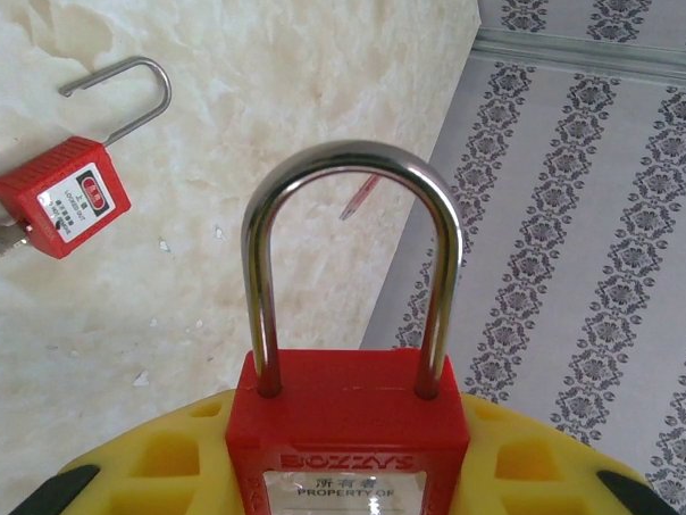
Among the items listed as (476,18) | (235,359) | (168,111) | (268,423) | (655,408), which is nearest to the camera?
(268,423)

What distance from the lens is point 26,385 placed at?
233mm

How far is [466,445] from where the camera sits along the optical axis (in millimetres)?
70

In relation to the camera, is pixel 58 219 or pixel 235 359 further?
pixel 235 359

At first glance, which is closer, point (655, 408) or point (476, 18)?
point (655, 408)

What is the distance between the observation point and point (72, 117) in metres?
0.210

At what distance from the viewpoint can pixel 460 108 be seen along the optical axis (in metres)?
0.801

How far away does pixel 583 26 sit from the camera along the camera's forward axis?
686 millimetres

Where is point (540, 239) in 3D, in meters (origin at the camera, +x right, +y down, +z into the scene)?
(0.319, -0.029, 0.722)

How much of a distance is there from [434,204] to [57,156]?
201mm

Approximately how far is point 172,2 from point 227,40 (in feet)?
0.152

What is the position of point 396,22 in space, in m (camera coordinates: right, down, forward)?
(0.058, -0.253, 0.478)

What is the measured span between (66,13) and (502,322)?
2.245 feet

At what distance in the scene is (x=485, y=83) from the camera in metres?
0.793

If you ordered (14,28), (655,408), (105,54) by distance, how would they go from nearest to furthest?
(14,28)
(105,54)
(655,408)

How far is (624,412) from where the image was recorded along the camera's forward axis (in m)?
0.643

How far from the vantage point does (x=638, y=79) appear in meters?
0.703

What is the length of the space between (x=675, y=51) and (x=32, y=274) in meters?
0.852

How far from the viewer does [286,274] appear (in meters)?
0.442

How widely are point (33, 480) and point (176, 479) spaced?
267 mm

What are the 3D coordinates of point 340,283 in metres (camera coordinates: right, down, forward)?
(-0.004, 0.033, 0.573)

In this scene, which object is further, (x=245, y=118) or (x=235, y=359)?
(x=235, y=359)

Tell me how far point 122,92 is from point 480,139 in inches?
26.32
